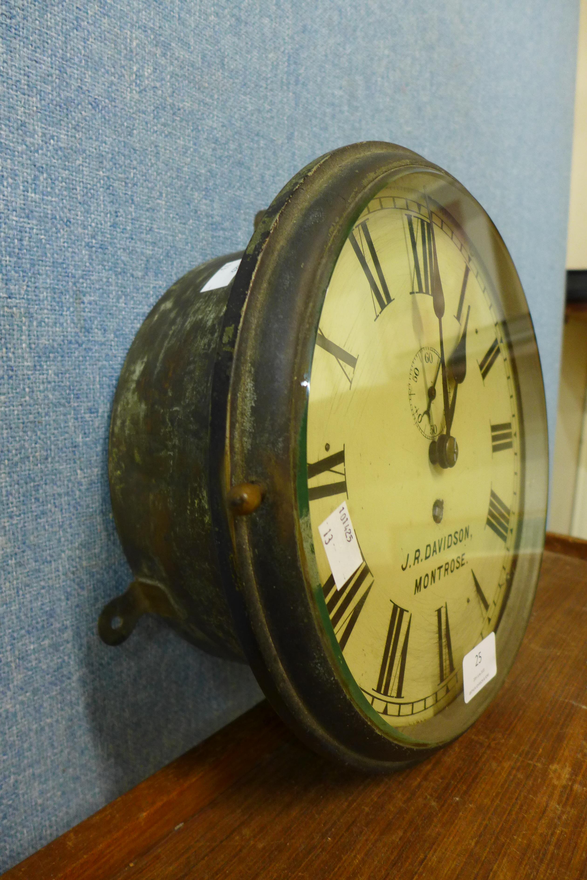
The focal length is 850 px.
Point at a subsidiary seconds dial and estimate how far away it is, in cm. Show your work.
Position in the image: (426, 392)
Edges: (423, 348), (428, 439)
Size in the image = sqrt((428 - 423)^2 + (439 - 348)^2) = 91 px
Actual size ≈ 3.6 cm
Depth = focal length * actual size / size in the image = 850 * 3.6 / 91 = 33.6 cm
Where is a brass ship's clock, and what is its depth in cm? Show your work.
Position in the image: (341, 459)
Edges: (341, 758), (346, 147)
Size in the image = sqrt((346 - 341)^2 + (758 - 147)^2) = 611 px
Actual size ≈ 22.3 cm
Depth = focal length * actual size / size in the image = 850 * 22.3 / 611 = 31.0 cm
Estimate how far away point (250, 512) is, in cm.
25.5
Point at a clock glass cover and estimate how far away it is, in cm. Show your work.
Position in the image: (418, 443)
Edges: (414, 730), (422, 175)
Size in the image = sqrt((422 - 414)^2 + (730 - 175)^2) = 555 px
Actual size ≈ 21.3 cm
Depth = focal length * actual size / size in the image = 850 * 21.3 / 555 = 32.6 cm
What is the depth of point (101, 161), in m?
0.331
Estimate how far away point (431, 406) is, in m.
0.336
